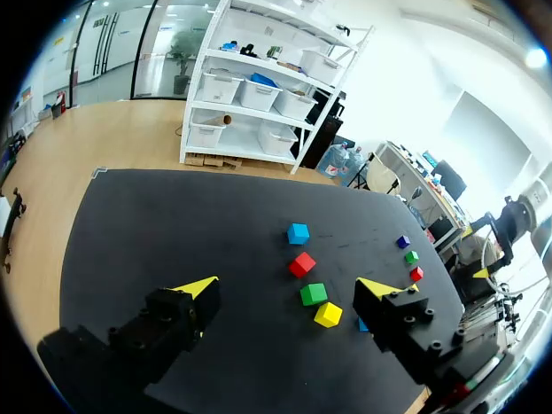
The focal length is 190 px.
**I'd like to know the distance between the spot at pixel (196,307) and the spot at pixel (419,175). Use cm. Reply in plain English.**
The segment joining the spot at pixel (196,307) and the spot at pixel (419,175) has a length of 250.0 cm.

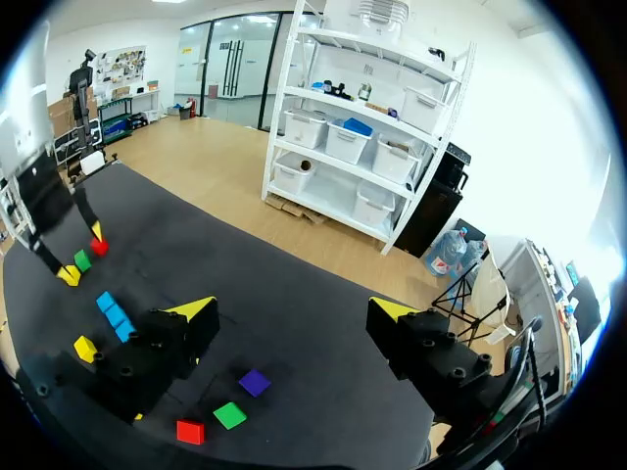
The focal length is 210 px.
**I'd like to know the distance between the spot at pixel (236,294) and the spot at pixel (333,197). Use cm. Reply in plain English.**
The segment joining the spot at pixel (236,294) and the spot at pixel (333,197) has a length of 148.4 cm.

